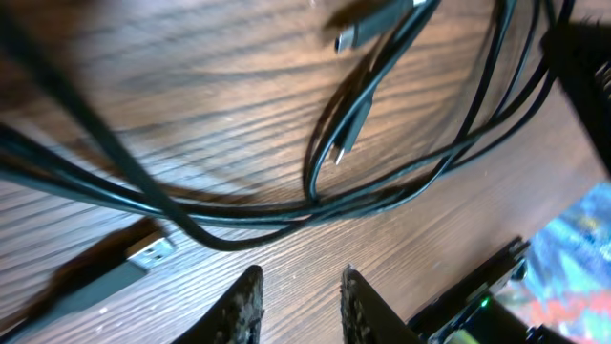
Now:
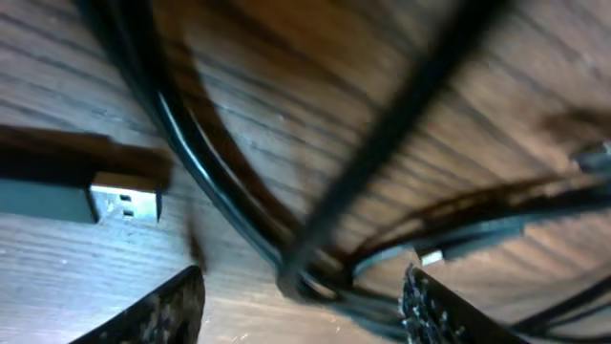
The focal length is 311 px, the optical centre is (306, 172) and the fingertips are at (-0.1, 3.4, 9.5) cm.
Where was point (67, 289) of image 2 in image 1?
[167, 321]
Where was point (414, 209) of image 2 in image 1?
[309, 136]
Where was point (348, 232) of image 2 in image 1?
[287, 177]
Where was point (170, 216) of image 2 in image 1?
[182, 243]
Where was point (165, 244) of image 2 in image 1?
[194, 259]
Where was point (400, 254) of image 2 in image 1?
[320, 168]
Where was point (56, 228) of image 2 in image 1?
[133, 292]
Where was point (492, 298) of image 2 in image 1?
[422, 139]
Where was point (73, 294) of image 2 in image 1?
[174, 322]
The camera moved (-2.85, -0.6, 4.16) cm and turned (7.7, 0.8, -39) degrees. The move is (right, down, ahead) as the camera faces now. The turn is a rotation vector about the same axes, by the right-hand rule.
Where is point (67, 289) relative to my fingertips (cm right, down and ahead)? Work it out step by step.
Match in image 1: (167, 321)
Lens distortion: small
Without the rotation = (167, 321) rotated by (-7.7, -0.8, 39) degrees = (74, 240)
Shift in y = 240 − 289 = -49 px
Pixels from centre = 240 − 172 = 68 px
Depth = (focal length × move down − pixels from centre × move ahead) ÷ shift = (311 × (-0.6) − 68 × 4.16) ÷ (-49) = (-186.6 − 282.88) ÷ (-49) = -469.48 ÷ (-49) = 9.6 cm
Right of the camera = (x − centre x) × depth ÷ focal length = (67 − 306) × 9.6 ÷ 311 = -7.4 cm
Down from the camera = (y − centre y) × depth ÷ focal length = (289 − 172) × 9.6 ÷ 311 = 3.6 cm
Offset = (right, down, depth) − fingertips = (-7.4, 3.6, 9.6) − (-0.1, 3.4, 9.5) = (-7.3, 0.2, 0.1) cm
Between the fingers? no
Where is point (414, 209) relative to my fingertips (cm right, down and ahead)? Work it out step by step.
Match in image 1: (309, 136)
Lens distortion: small
Without the rotation = (309, 136) rotated by (-7.7, -0.8, 39) degrees = (313, 183)
Shift in x = 313 − 414 = -101 px
Pixels from centre = 313 − 306 = 7 px
Depth = (focal length × move right − pixels from centre × move ahead) ÷ shift = (311 × (-2.85) − 7 × 4.16) ÷ (-101) = (-886.35 − 29.12) ÷ (-101) = -915.47 ÷ (-101) = 9.1 cm
Right of the camera = (x − centre x) × depth ÷ focal length = (414 − 306) × 9.1 ÷ 311 = 3.2 cm
Down from the camera = (y − centre y) × depth ÷ focal length = (209 − 172) × 9.1 ÷ 311 = 1.1 cm
Offset = (right, down, depth) − fingertips = (3.2, 1.1, 9.1) − (-0.1, 3.4, 9.5) = (3.3, -2.3, -0.4) cm
Between the fingers? no
